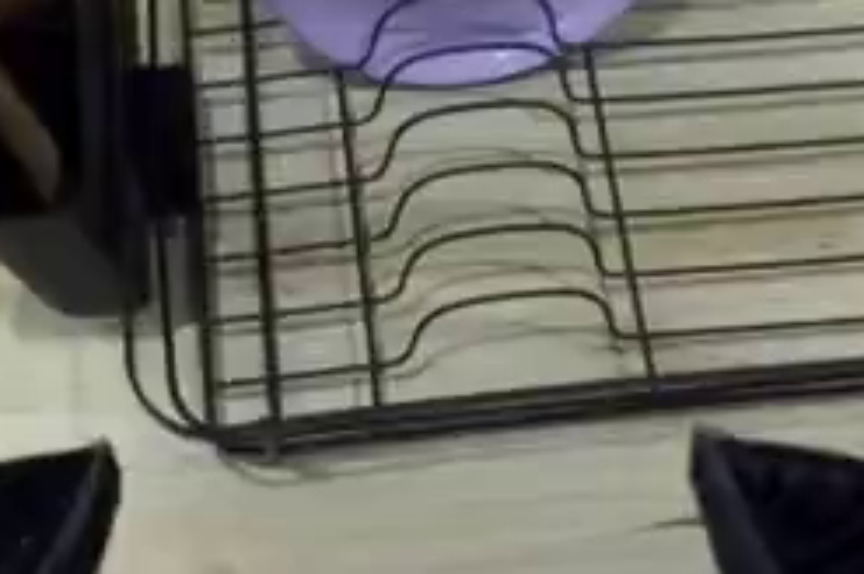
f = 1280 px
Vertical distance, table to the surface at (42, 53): 9.2 cm
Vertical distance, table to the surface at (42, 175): 8.2 cm
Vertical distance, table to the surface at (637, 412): 0.0 cm
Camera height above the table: 48.8 cm
